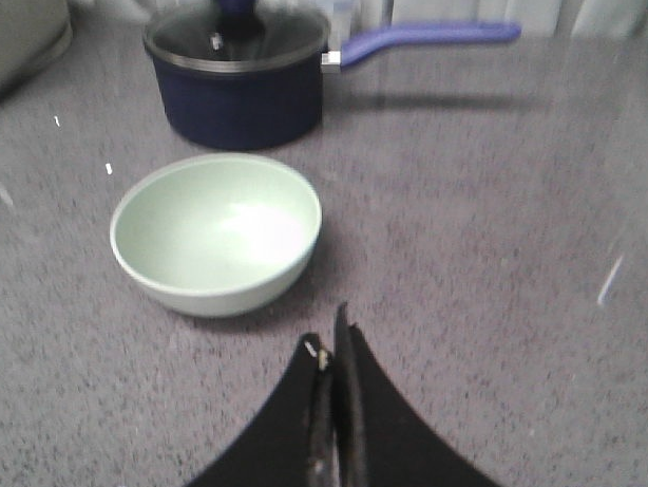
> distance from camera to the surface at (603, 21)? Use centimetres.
about 64 cm
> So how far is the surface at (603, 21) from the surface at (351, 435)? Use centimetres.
about 73 cm
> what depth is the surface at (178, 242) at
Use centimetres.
about 38 cm
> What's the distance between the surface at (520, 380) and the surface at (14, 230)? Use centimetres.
about 38 cm
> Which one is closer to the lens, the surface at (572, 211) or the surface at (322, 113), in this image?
the surface at (572, 211)
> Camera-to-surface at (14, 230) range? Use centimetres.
about 41 cm
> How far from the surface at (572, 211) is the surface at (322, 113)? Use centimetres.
about 25 cm
